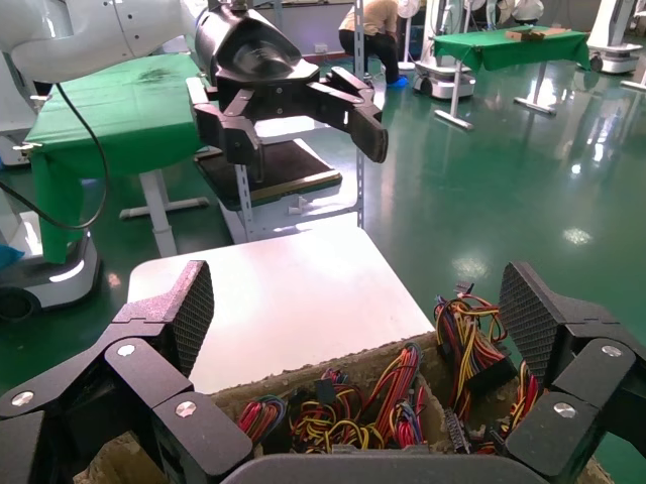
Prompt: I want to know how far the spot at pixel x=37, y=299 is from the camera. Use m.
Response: roughly 1.894 meters

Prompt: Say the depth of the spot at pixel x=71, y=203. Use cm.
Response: roughly 149.3 centimeters

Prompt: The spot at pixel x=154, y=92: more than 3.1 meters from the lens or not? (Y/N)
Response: N

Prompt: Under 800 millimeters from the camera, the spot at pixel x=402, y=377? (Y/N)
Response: Y

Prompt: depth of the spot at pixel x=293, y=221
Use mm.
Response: roughly 1725 millimeters

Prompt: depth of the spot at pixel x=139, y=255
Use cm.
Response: roughly 233.6 centimeters

